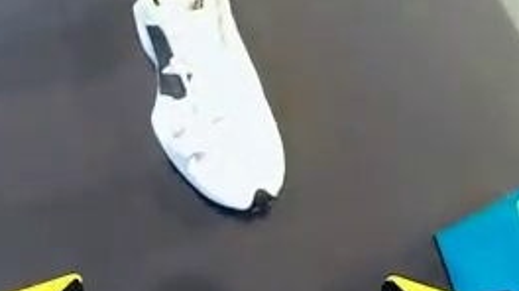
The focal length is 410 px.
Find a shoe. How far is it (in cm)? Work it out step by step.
Location: (215, 126)
Endpoints: (157, 91), (249, 55)
Size in the image = sqrt((249 - 157)^2 + (91 - 55)^2) = 99 px
Actual size: about 9.3 cm
Depth = focal length * actual size / size in the image = 410 * 9.3 / 99 = 38.5 cm
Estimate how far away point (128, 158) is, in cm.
41.4
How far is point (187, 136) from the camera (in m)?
0.355
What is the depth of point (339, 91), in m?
0.468
